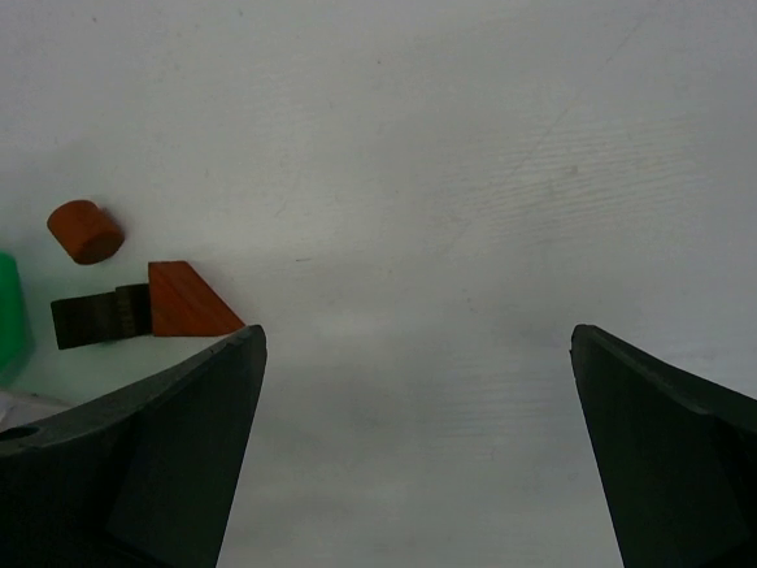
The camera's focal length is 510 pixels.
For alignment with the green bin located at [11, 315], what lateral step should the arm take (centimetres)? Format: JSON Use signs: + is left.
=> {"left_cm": 26}
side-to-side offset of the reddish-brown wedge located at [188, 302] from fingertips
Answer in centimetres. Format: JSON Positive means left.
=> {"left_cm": 13}
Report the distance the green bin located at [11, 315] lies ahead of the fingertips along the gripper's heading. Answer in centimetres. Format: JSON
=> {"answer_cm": 10}
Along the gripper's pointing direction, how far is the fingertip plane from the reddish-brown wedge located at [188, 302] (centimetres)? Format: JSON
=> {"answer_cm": 8}
